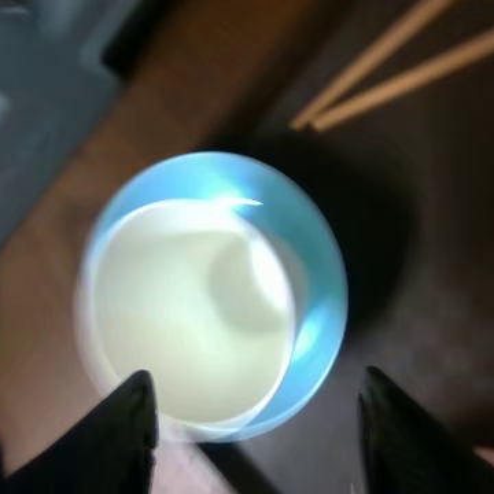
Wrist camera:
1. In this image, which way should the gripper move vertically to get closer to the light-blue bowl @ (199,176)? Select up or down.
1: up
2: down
1
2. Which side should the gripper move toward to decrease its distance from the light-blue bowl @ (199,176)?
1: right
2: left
2
